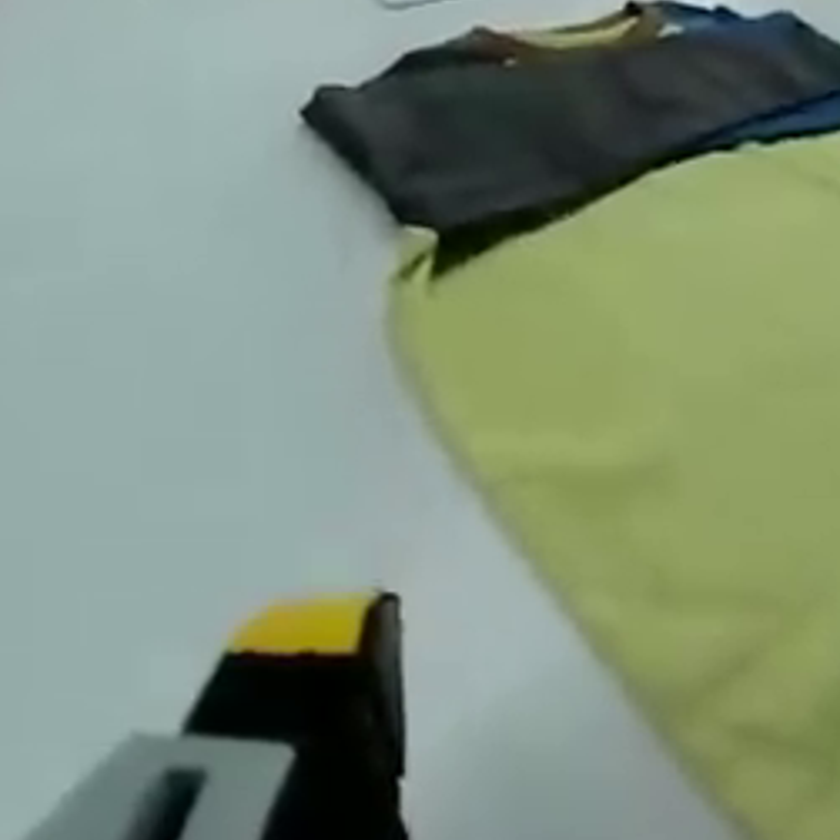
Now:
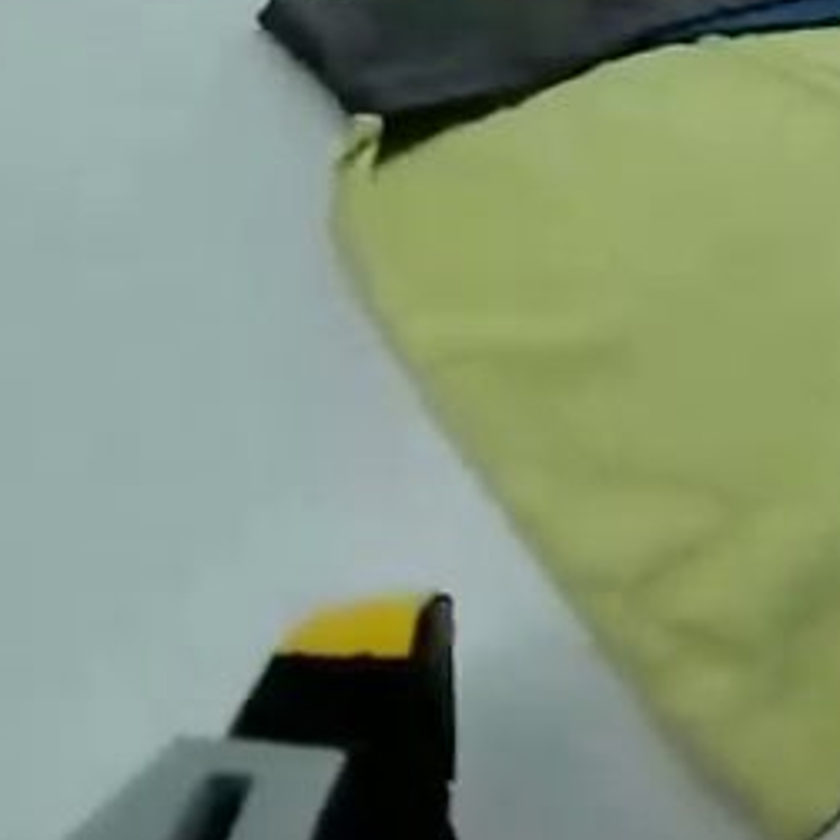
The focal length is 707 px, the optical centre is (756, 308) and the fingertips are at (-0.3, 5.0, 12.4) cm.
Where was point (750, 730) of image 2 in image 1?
[806, 820]
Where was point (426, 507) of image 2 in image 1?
[495, 617]
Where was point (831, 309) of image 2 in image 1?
out of view
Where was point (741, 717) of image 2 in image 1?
[797, 809]
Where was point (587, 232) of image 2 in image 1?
[640, 353]
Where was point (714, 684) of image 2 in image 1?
[772, 779]
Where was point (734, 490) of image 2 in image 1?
[783, 600]
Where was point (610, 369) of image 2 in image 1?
[666, 490]
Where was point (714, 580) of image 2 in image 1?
[768, 685]
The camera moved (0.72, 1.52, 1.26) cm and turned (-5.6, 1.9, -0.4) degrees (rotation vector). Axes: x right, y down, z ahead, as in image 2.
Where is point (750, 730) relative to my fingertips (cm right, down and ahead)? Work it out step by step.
Match in image 1: (806, 820)
Lens distortion: too large to triangulate
Depth: about 12.9 cm
Right of the camera: about -0.1 cm
Down from the camera: about 8.8 cm
Offset = (right, down, depth) - fingertips = (-0.1, 8.8, 12.9) - (-0.3, 5.0, 12.4) = (0.2, 3.8, 0.5) cm
Between the fingers? no
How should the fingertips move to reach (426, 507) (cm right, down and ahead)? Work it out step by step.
Match in image 1: (495, 617)
Lens distortion: too large to triangulate
Depth: about 14.7 cm
Right of the camera: about -7.7 cm
Down from the camera: about 4.6 cm
Offset = (right, down, depth) - fingertips = (-7.7, 4.6, 14.7) - (-0.3, 5.0, 12.4) = (-7.4, -0.4, 2.3) cm
Between the fingers? no
